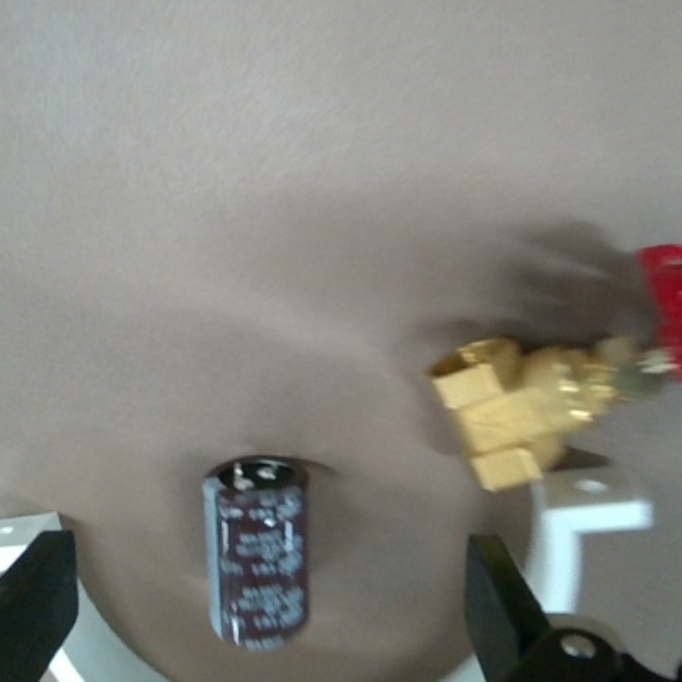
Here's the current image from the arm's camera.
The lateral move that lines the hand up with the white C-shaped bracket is 5 cm to the left.
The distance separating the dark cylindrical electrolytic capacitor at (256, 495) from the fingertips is 2 cm.
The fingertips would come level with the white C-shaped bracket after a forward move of 4 cm.
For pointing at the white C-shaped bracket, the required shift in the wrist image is down.
